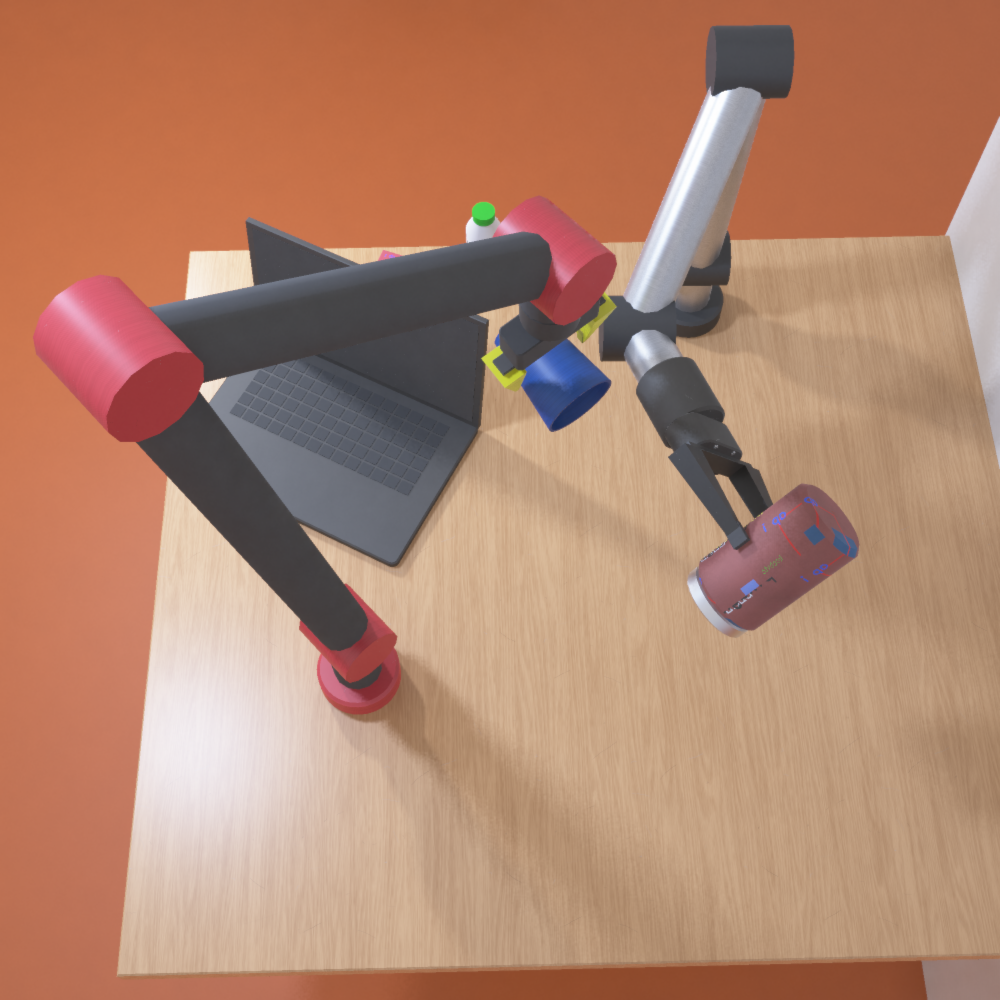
> Of the laptop seen at x=357, y=416 and the jar seen at x=773, y=561, which is a longer way from the camera?
the laptop
> What's the camera depth reading for the point at x=815, y=619? (Unit: meters)
approximately 1.63 m
> depth check: the point at x=535, y=977 vs the point at x=636, y=413, which is farther
the point at x=535, y=977
